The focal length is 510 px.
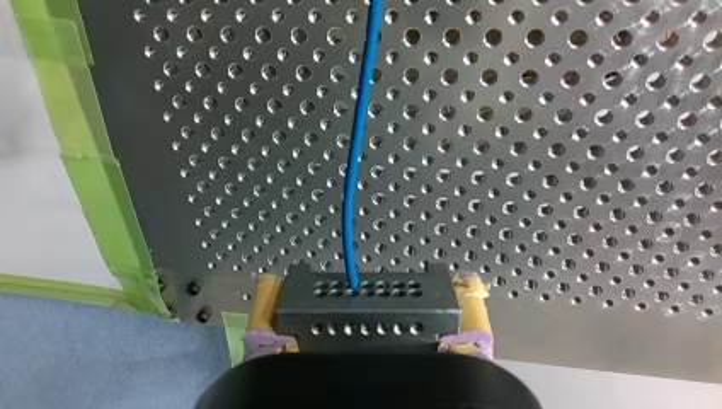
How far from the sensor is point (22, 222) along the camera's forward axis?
1.333 feet

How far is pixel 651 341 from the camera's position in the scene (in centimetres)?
35.1

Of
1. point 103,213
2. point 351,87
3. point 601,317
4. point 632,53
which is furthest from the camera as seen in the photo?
point 103,213

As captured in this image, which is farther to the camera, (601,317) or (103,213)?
(103,213)

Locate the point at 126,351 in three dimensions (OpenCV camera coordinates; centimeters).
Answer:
(-22.5, 12.7, 49.2)

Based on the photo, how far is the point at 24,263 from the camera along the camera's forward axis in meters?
0.44

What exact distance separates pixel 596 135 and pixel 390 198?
122 millimetres

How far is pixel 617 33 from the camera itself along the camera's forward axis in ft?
0.80

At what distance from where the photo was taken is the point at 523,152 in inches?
11.40

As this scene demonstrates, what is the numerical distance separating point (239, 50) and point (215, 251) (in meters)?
0.16

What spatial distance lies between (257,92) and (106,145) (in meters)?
0.12

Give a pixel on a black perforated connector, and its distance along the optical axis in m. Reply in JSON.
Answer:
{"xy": [366, 328], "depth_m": 0.107}

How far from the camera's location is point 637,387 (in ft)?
1.26

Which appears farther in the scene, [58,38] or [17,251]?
[17,251]

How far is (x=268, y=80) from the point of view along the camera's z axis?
0.29 metres

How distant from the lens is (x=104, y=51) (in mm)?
301

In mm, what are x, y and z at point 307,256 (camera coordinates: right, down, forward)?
(-40, 27, 365)

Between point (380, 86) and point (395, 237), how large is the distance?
0.11 meters
